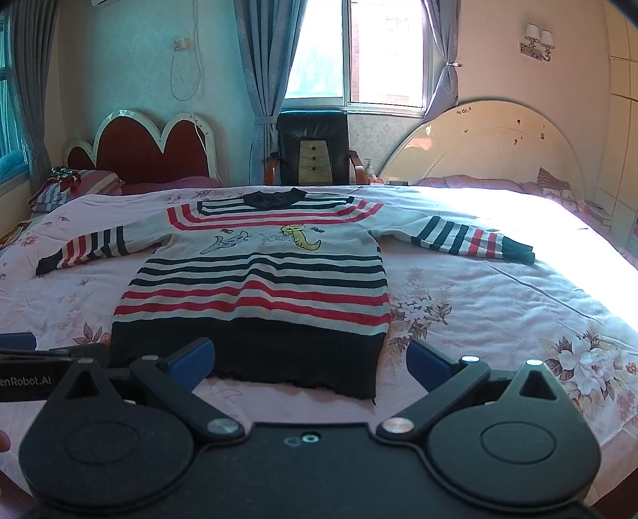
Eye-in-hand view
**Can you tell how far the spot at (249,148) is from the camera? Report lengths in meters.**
That's 1.885 m.

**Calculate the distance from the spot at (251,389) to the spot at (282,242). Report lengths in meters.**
About 0.267 m apart.

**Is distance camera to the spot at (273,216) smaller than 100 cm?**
Yes.

